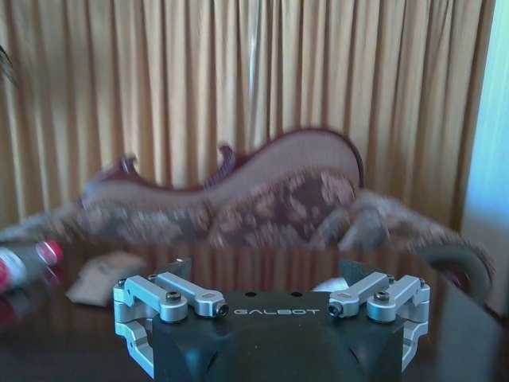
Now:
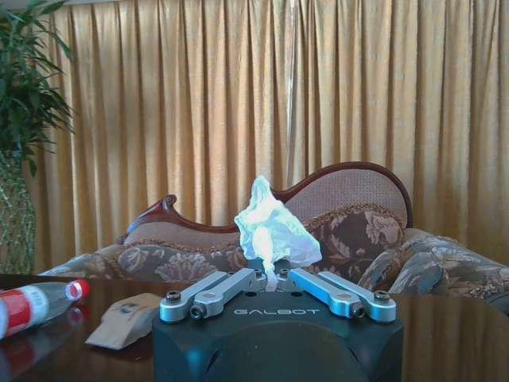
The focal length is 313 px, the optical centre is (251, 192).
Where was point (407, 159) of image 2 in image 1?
[363, 124]
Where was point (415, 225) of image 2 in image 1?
[366, 184]
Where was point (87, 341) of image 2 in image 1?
[67, 301]
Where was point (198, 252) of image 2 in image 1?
[161, 213]
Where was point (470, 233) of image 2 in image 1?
[412, 194]
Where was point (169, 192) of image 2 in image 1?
[126, 150]
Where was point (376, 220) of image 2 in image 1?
[331, 181]
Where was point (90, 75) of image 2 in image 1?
[28, 16]
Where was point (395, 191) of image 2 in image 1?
[350, 154]
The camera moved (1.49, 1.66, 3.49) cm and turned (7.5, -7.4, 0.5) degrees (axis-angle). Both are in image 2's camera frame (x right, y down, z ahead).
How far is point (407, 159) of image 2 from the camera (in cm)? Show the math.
Match in image 1: (363, 124)
Lens distortion: small
Without the rotation = (363, 124) rotated by (-7.5, 7.4, -0.5) degrees = (408, 162)
Disparity in y = 162 - 159 = 3 px, too small to triangulate
Depth by eye: about 219.1 cm
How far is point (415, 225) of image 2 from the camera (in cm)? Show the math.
Match in image 1: (366, 184)
Lens distortion: small
Without the rotation = (366, 184) rotated by (-7.5, 7.4, -0.5) degrees = (415, 225)
Disparity in x = 415 - 415 = 0 px, too small to triangulate
Depth by eye: about 221.3 cm
